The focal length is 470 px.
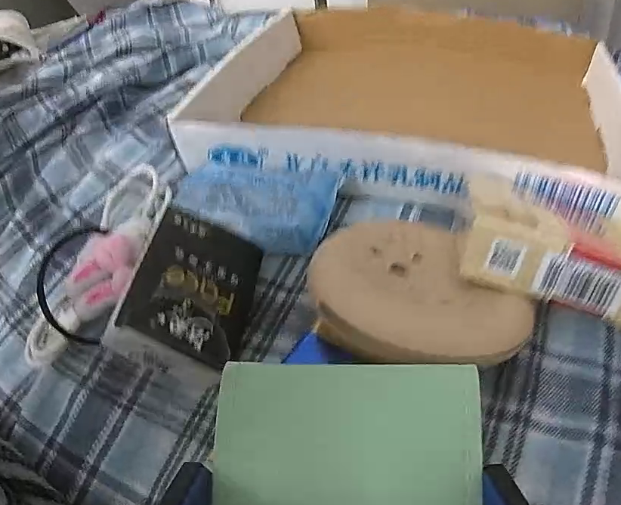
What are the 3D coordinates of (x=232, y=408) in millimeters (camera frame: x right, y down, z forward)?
(-21, 40, 115)

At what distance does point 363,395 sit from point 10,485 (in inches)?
5.59

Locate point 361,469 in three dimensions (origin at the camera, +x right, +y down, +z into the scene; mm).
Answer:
(12, 52, 103)

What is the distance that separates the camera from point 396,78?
315mm

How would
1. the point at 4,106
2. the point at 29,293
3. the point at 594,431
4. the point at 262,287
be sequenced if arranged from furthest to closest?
the point at 4,106 > the point at 29,293 > the point at 262,287 > the point at 594,431

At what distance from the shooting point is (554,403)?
14.7cm

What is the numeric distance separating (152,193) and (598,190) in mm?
208

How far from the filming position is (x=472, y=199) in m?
0.159

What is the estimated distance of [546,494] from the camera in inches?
4.91

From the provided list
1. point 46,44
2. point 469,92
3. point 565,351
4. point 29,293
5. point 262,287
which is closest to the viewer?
point 565,351

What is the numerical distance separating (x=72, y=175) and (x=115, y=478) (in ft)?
0.729

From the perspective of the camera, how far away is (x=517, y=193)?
0.573 feet

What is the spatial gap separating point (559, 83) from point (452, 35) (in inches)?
3.31

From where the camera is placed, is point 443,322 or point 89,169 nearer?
point 443,322

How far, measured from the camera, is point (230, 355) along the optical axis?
166mm

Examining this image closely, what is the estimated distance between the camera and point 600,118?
254 millimetres

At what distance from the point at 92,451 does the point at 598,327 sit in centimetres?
21.6

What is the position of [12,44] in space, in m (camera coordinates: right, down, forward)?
(-0.356, -0.273, 0.439)

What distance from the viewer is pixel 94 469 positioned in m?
0.155

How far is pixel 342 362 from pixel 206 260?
68mm

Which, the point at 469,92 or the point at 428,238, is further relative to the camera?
the point at 469,92

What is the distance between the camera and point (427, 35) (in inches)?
12.22

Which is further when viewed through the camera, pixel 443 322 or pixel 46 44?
pixel 46 44
